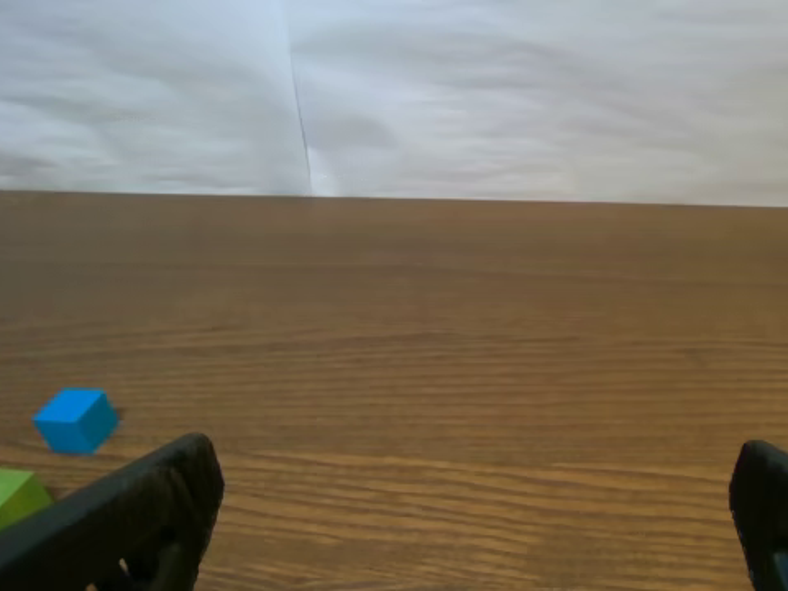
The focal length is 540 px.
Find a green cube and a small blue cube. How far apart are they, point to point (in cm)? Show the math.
Green cube: pixel (5, 494), depth ≈ 26.1 cm
Small blue cube: pixel (74, 421), depth ≈ 30.5 cm
Difference in the image plane ≈ 2.6 cm
Depth difference = 30.5 − 26.1 = 4.4 cm
Straight-line distance = √(difference in the image plane² + depth difference²) = √(2.6² + 4.4²) = 5.1 cm
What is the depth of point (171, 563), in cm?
8.7
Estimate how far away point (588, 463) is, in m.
0.313
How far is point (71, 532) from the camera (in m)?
0.067
